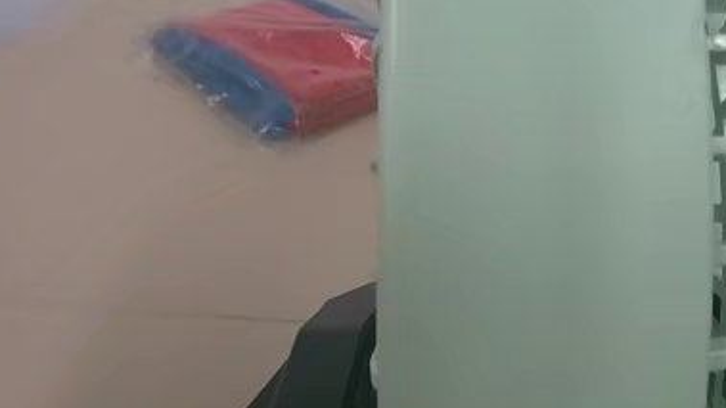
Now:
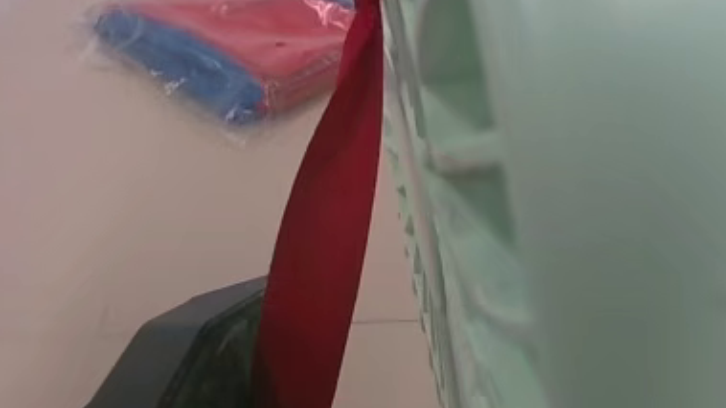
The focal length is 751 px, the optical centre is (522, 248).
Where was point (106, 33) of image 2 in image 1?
[161, 47]
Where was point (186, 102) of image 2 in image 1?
[225, 115]
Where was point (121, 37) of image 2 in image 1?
[174, 52]
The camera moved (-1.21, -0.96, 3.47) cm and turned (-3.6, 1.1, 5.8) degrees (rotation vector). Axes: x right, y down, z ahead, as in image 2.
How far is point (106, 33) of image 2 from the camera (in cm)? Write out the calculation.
In image 1: (161, 47)
Lens distortion: small
Without the rotation = (161, 47) rotated by (3.6, -1.1, -5.8) degrees = (115, 33)
Parallax in x = 115 − 106 = 9 px, too small to triangulate
Depth by eye ≈ 43.1 cm
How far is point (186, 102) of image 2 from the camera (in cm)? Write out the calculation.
In image 1: (225, 115)
Lens distortion: small
Without the rotation = (225, 115) rotated by (3.6, -1.1, -5.8) degrees = (190, 97)
Parallax in y = 97 − 102 = -5 px, too small to triangulate
Depth by eye ≈ 41.5 cm
